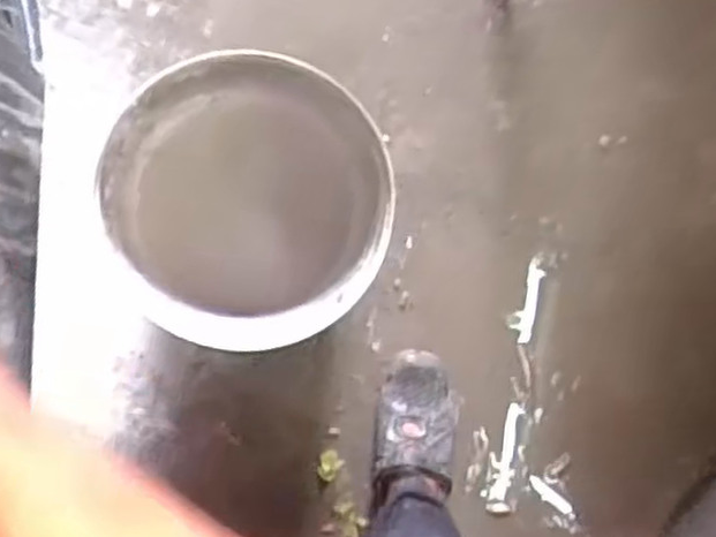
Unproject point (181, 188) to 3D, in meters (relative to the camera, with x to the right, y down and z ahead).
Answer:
(-0.241, -0.109, 1.184)

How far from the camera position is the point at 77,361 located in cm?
114.6

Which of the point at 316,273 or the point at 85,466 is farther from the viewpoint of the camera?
the point at 316,273

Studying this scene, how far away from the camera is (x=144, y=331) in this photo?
114.0cm

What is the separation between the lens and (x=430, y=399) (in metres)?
1.165

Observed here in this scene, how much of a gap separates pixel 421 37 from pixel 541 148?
0.749ft

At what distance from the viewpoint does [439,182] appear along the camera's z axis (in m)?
1.197

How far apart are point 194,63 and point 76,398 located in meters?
0.505

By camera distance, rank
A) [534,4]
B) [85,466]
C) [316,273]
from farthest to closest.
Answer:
1. [534,4]
2. [316,273]
3. [85,466]

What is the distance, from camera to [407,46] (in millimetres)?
1181

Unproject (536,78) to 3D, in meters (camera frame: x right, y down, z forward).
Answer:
(0.252, -0.268, 1.217)

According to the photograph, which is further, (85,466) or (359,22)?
(359,22)

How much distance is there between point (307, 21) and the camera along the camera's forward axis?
1.175m

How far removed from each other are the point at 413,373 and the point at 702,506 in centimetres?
46.2

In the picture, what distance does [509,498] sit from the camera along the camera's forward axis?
1.238 m

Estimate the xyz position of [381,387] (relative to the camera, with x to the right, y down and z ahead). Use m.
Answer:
(0.031, 0.162, 1.170)

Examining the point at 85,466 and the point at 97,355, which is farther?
the point at 97,355

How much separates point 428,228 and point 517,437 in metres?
0.327

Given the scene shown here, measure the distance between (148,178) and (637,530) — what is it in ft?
2.856

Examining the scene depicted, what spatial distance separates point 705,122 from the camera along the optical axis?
1284mm

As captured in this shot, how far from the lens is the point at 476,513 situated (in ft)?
4.096

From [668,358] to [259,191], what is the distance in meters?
0.651

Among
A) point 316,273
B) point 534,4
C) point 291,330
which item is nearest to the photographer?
point 291,330
